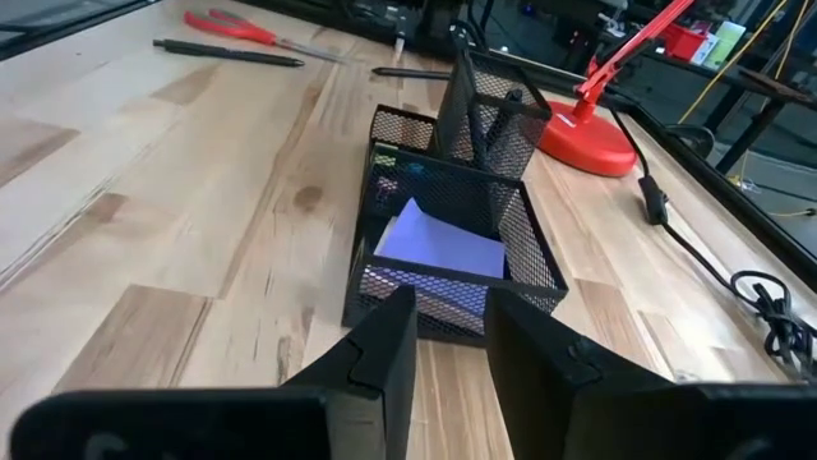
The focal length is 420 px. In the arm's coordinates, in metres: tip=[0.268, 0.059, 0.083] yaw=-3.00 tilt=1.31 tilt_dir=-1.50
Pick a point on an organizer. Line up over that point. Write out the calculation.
Organizer: at (478, 199)
Going straight down, the gripper lands: below the image
Gap right in the image: about 0.050 m
Gap up in the image: about 0.170 m
Image right, in the arm's axes = (cos(yaw), sin(yaw)) = (cos(-3.00), sin(-3.00)) = (-0.990, -0.141)
Image up, in the arm's axes = (-sin(yaw), cos(yaw)) = (0.141, -0.990)
Move = gap right * image right + gap up * image up = 0.050 * (-0.990, -0.141) + 0.170 * (0.141, -0.990) = (-0.026, -0.175) m
New position = tip + move = (0.268, 0.059) + (-0.026, -0.175) = (0.242, -0.116) m
Distance to move = sqrt((-0.026)^2 + (-0.175)^2) = 0.177 m
Lined up to begin with (within 0.02 m)? 0.177 >= 0.02, so no
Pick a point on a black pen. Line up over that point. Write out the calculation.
Black pen: at (176, 46)
Going straight down, the gripper lands: below the image
Gap right in the image: about -0.237 m
Gap up in the image: about 0.362 m
Image right, in the arm's axes = (cos(yaw), sin(yaw)) = (cos(-3.00), sin(-3.00)) = (-0.990, -0.141)
Image up, in the arm's axes = (-sin(yaw), cos(yaw)) = (0.141, -0.990)
Move = gap right * image right + gap up * image up = -0.237 * (-0.990, -0.141) + 0.362 * (0.141, -0.990) = (0.286, -0.325) m
New position = tip + move = (0.268, 0.059) + (0.286, -0.325) = (0.554, -0.266) m
Distance to move = sqrt(0.286^2 + (-0.325)^2) = 0.433 m
Lined up to begin with (within 0.02 m)? 0.433 >= 0.02, so no
